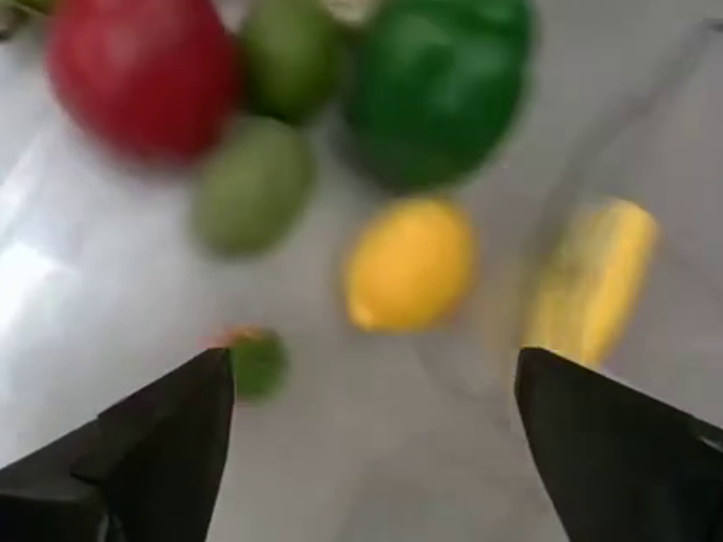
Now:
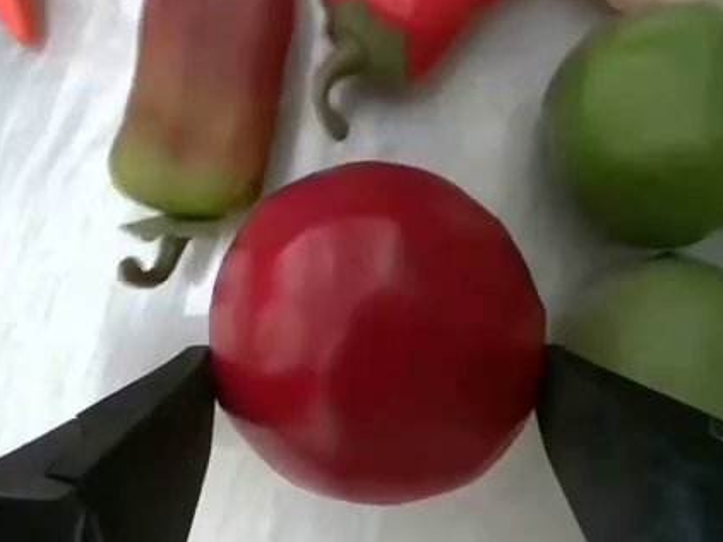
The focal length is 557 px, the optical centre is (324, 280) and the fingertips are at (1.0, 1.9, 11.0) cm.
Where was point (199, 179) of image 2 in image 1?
out of view
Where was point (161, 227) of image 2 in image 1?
[9, 3]
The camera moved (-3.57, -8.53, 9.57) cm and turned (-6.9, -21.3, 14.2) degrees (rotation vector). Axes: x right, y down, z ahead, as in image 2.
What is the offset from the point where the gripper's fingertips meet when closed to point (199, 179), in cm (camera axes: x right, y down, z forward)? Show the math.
Match in image 1: out of view, so can't triangulate
Depth: about 11.6 cm
Right of the camera = (x - centre x) * depth / focal length = (199 - 324) * 11.6 / 557 = -2.6 cm
Down from the camera = (y - centre y) * depth / focal length = (179 - 280) * 11.6 / 557 = -2.1 cm
From the fingertips = (right, down, depth) - fingertips = (-2.6, -2.1, 11.6) - (1.0, 1.9, 11.0) = (-3.6, -4.0, 0.6) cm
If I closed now, would that point be between the fingertips? no
